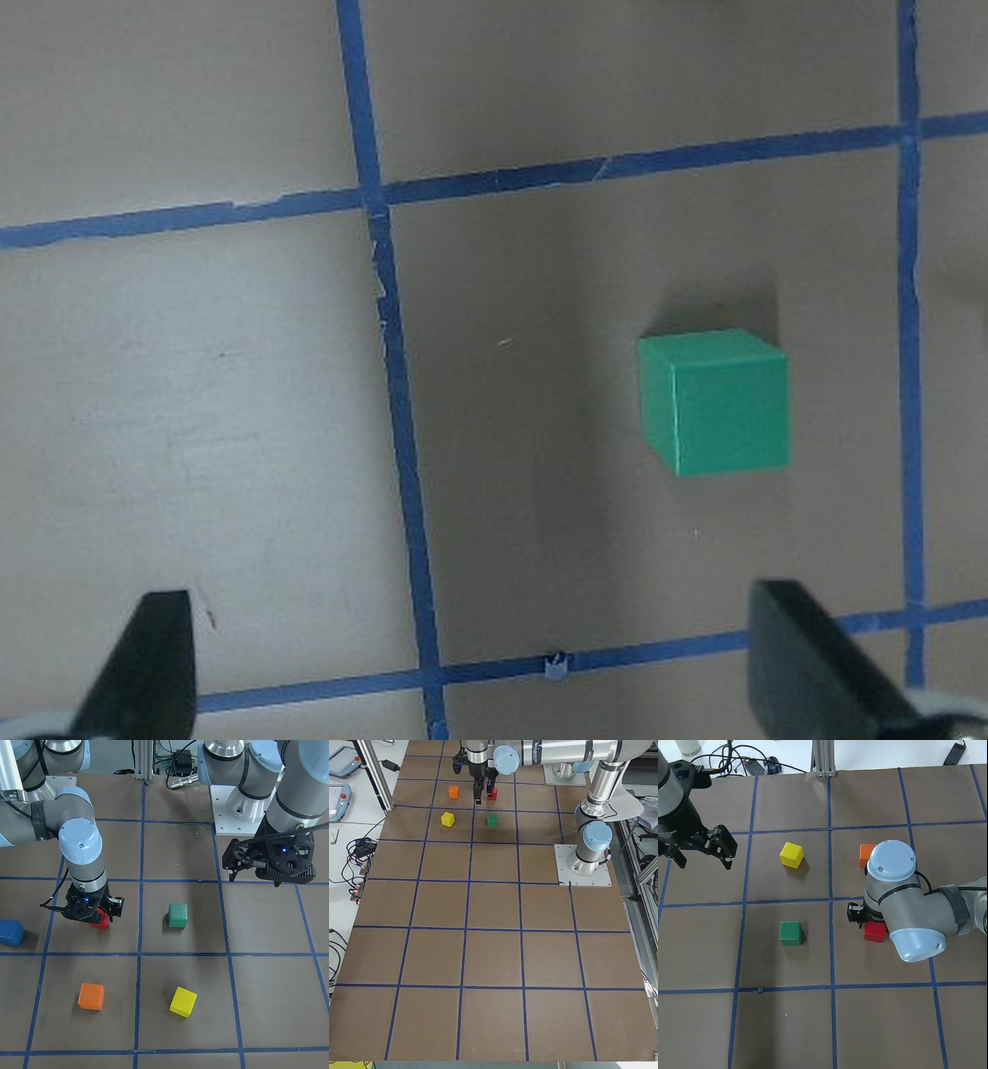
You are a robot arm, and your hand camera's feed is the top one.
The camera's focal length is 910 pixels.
Q1. How far apart are the fingertips and the green block seen at [712, 402]? Tell me briefly.
A1. The gap is 24.9cm.

